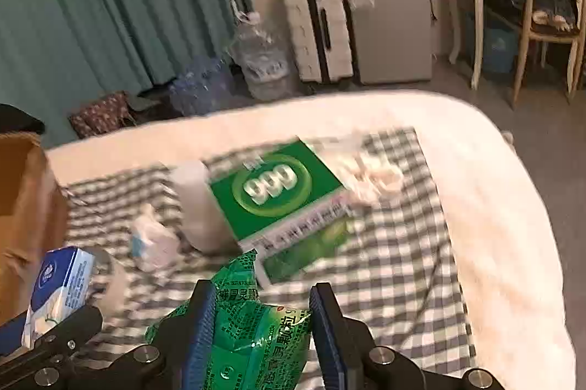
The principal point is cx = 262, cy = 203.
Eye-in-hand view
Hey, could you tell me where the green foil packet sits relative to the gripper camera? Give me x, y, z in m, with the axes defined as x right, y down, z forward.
[-0.002, 0.056, 0.108]

